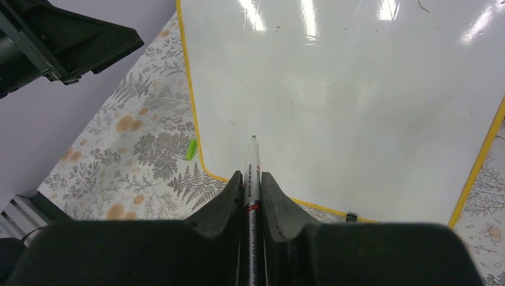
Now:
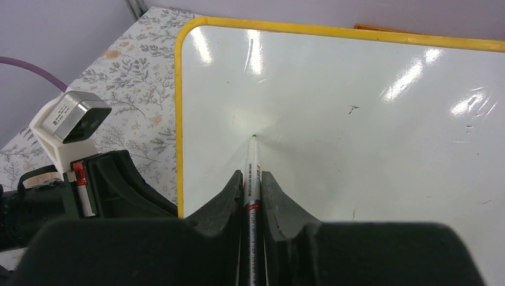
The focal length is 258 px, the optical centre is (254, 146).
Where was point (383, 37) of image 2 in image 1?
out of view
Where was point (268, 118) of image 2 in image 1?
[231, 44]
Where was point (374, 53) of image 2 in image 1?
out of view
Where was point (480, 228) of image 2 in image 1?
[367, 99]
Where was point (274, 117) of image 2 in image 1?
[235, 43]
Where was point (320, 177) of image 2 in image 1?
[266, 79]
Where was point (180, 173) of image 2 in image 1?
[192, 91]
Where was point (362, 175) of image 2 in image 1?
[290, 73]
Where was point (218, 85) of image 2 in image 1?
[202, 28]
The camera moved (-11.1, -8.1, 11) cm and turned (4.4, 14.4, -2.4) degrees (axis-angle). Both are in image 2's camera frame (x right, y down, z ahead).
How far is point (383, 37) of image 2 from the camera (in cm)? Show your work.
In image 1: out of view, so can't triangulate
Depth by eye ~ 15.4 cm
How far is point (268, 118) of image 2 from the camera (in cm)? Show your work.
In image 1: (231, 44)
Lens distortion: small
Corrected for the turn = (231, 44) rotated by (-4.4, -14.4, 2.4) degrees = (168, 59)
Parallax in x = 168 - 268 = -100 px
Pixels from centre = 168 - 254 = -86 px
Depth = (focal length * move right - pixels from centre * move ahead) / parallax = (258 * (-11.1) - (-86) * 11) / (-100) = (-2863.8 - (-946)) / (-100) = -1917.8 / (-100) = 19.2 cm
